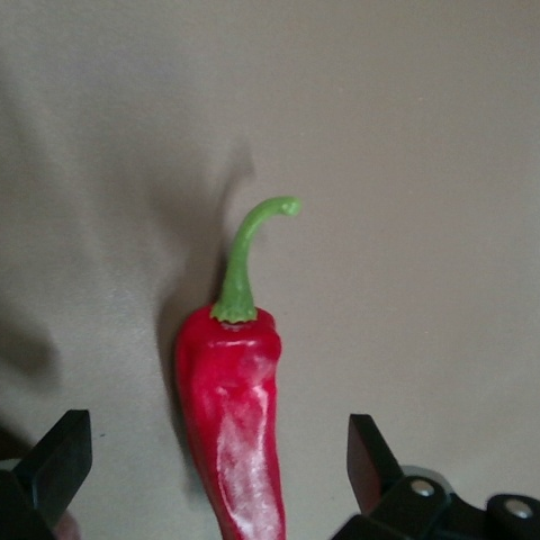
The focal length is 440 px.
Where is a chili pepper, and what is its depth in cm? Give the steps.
Pixel: (227, 340)
Opposite edges: (177, 364), (275, 369)
Span in pixels = sqrt((275 - 177)**2 + (369 - 364)**2) = 98 px
Actual span ~ 3.8 cm
Distance = focal length * actual span / span in pixels = 440 * 3.8 / 98 = 17.1 cm
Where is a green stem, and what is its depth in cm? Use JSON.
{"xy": [235, 306], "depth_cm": 16.7}
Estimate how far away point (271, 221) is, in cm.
18.1
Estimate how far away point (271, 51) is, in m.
0.16
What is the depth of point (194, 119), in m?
0.15
